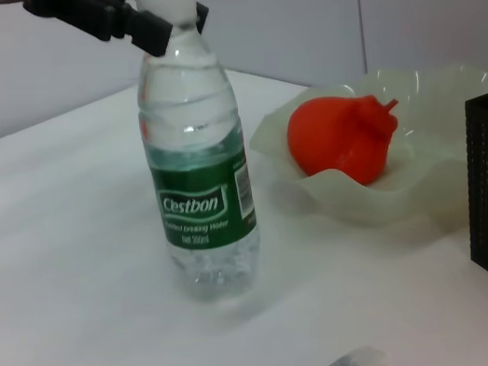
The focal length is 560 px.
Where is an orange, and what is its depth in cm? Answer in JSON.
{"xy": [341, 137], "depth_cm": 45.5}
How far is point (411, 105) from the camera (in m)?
0.525
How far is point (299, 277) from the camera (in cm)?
39.2
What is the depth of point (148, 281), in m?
0.432
